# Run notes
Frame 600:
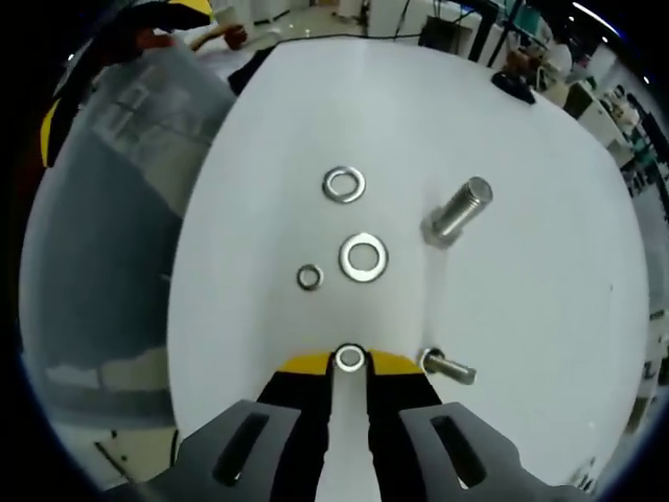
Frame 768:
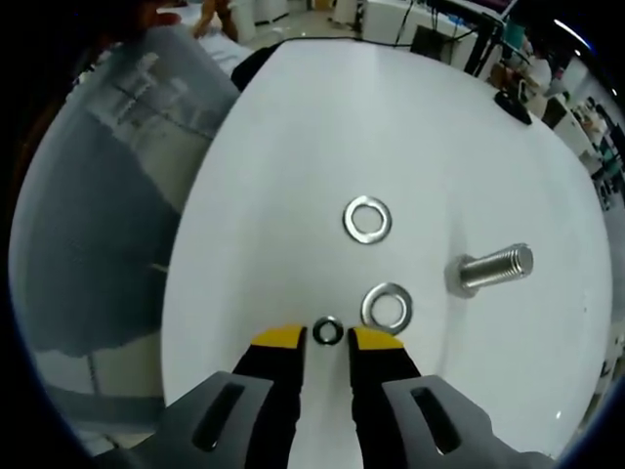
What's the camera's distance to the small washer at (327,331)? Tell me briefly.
It's about 12 cm away.
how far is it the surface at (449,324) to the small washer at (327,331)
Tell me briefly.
It comes to 9 cm.
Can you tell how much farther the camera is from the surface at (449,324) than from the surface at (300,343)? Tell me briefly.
Looks like 3 cm.
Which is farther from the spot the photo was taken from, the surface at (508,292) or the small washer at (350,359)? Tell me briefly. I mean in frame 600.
It would be the surface at (508,292).
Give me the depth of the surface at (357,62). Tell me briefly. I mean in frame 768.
22 cm from the camera.
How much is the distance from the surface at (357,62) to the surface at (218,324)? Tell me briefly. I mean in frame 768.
~36 cm
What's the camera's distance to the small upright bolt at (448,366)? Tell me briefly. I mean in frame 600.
10 cm, roughly.
